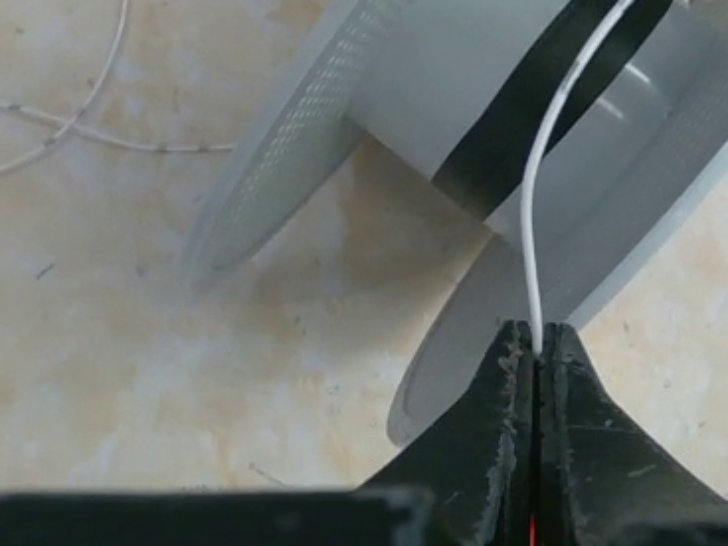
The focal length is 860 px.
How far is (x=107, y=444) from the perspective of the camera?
0.319 m

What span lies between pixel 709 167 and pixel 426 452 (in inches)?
3.28

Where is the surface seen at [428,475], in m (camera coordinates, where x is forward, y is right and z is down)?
(0.086, 0.007, 0.020)

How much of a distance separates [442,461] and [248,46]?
0.261m

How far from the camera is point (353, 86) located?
0.201 m

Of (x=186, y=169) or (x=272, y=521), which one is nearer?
(x=272, y=521)

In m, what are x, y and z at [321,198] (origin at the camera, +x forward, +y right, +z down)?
(0.324, -0.014, -0.028)

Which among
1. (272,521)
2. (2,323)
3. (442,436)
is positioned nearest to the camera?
(272,521)

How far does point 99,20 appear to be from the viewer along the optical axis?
32.3 cm

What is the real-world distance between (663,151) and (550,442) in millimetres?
98

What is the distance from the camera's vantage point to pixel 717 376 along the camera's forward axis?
0.329 metres

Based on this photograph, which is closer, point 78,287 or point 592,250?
point 592,250

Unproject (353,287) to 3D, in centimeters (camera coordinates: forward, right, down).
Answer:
(32.4, -0.3, 0.5)

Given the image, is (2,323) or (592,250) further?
(2,323)

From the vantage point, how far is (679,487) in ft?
0.260

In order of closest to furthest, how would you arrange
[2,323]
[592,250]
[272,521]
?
[272,521] → [592,250] → [2,323]

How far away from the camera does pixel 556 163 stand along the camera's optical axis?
195mm

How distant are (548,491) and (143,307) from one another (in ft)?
0.844

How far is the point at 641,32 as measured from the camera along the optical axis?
0.189 meters

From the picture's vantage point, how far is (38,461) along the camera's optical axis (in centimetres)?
31.8

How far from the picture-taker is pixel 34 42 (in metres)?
0.322

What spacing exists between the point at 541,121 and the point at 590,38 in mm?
22

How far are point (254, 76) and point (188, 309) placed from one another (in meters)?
0.087
